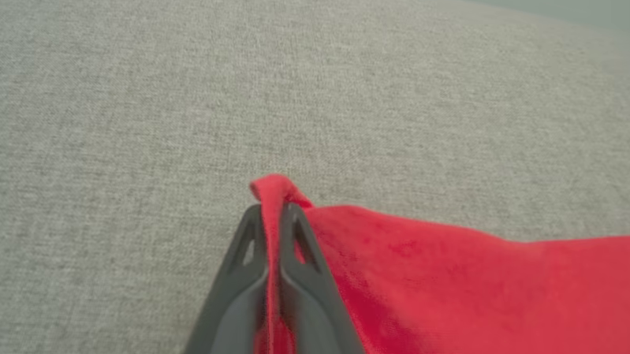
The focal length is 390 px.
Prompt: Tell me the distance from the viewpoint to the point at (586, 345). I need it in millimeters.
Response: 123 millimeters

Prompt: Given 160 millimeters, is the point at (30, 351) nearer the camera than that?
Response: Yes

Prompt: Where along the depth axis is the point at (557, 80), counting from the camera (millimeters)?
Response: 228 millimeters

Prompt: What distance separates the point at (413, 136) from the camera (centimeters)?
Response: 16.6 centimeters

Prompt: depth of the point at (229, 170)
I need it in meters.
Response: 0.132 meters

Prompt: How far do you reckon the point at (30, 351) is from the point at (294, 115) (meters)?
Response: 0.119 meters

